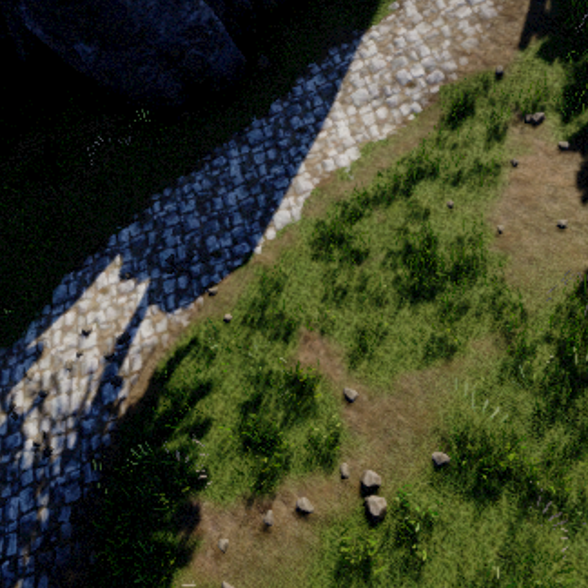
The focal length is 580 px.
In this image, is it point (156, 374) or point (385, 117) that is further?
point (385, 117)

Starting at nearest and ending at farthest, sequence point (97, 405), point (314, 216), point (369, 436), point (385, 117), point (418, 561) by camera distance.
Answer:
point (418, 561)
point (369, 436)
point (97, 405)
point (314, 216)
point (385, 117)

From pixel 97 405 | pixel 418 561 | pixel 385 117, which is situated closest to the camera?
pixel 418 561

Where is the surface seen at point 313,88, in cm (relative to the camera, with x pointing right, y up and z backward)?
(47, 544, -1478)

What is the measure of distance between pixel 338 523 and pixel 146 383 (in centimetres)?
442

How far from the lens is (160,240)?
13.4m

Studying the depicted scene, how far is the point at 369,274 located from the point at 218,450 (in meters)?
4.46

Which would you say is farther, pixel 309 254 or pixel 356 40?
pixel 356 40

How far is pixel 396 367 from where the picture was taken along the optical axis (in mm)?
11142

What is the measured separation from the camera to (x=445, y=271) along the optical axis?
1183cm

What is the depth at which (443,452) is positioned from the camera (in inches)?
409

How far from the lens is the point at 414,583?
9.65 m

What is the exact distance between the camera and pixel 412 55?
14.2 metres

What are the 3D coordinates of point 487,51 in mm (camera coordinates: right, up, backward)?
(4483, 5780, -13777)

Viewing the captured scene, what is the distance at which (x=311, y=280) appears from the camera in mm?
12251

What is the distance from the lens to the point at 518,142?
1288 cm

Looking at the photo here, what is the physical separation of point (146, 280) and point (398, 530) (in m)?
6.97

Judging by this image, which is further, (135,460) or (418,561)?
(135,460)

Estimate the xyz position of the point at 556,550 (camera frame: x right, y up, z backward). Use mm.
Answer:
(3612, -3524, -9576)

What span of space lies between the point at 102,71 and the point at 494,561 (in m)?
13.2

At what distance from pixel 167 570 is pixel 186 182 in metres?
8.36

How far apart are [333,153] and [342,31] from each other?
13.7ft

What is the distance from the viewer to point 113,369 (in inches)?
477
